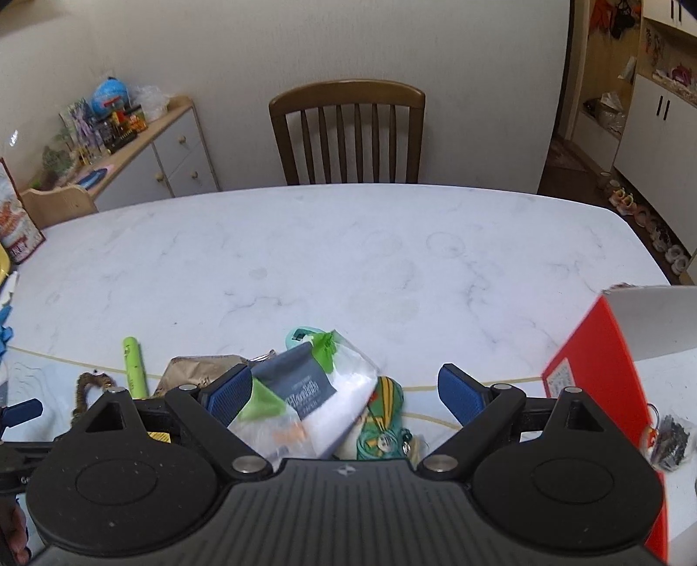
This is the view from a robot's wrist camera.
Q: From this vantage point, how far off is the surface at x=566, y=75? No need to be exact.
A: ~186cm
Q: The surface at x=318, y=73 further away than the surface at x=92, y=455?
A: yes
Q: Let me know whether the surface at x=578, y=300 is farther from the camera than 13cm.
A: yes
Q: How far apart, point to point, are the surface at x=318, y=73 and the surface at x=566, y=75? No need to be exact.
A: ~253cm
